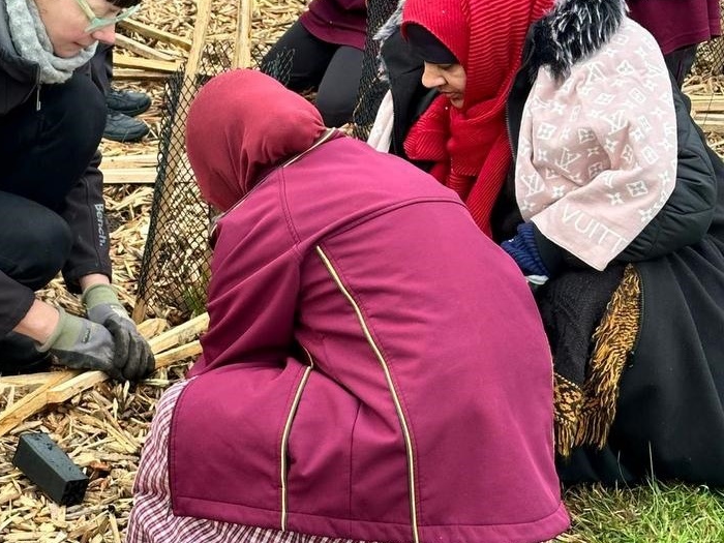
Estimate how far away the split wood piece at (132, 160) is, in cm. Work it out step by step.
Edges: (101, 163), (157, 160)
Actual span ≈ 22.3 cm
Span in pixels = √((157 - 101)² + (163 - 160)²) = 56 px
Focal length ≈ 1030 px
Depth = focal length × actual span / span in pixels = 1030 × 22.3 / 56 = 410.2 cm
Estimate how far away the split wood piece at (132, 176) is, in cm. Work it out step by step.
Edges: (103, 176), (157, 175)
Actual span ≈ 21.0 cm
Span in pixels = √((157 - 103)² + (176 - 175)²) = 54 px
Depth = focal length × actual span / span in pixels = 1030 × 21.0 / 54 = 400.6 cm
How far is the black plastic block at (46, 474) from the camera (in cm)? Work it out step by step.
Edges: (19, 438), (82, 501)
Actual span ≈ 21.0 cm
Span in pixels = √((82 - 19)² + (501 - 438)²) = 89 px
Depth = focal length × actual span / span in pixels = 1030 × 21.0 / 89 = 243.0 cm
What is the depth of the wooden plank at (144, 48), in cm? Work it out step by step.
Edges: (116, 37), (173, 61)
Actual span ≈ 31.2 cm
Span in pixels = √((173 - 116)² + (61 - 37)²) = 62 px
Depth = focal length × actual span / span in pixels = 1030 × 31.2 / 62 = 518.3 cm
